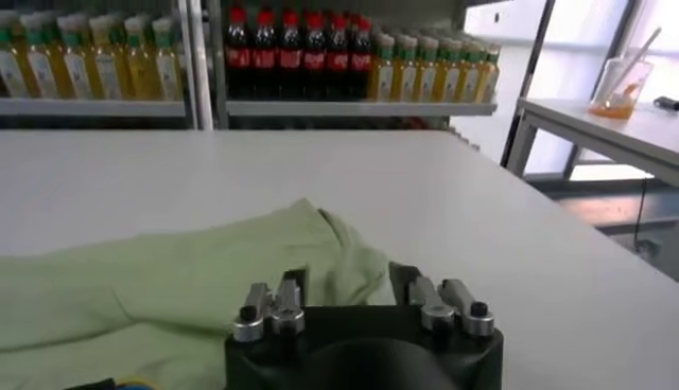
Question: State how much farther from the camera the surface at (543, 180) is than the shirt seen at (159, 286). No need to be exact.
Answer: It's 80 inches deeper.

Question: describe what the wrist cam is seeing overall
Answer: A pale green piece of fabric lies on a white tabletop, with the black and metal gripper at the bottom edge next to it. Behind the table are shelves of bottled drinks, some dark with red labels and caps and others yellow. On the right is another table with a clear cup on it, next to a bright window area.

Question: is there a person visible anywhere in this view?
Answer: No, nobody is visible.

Question: I want the one farther from the camera, the surface at (561, 335) or the surface at (512, 172).
Answer: The surface at (512, 172) is the more distant one.

Question: Out of the surface at (50, 126) and the surface at (557, 173), which is closer in?
Answer: Pretty sure it's the surface at (50, 126).

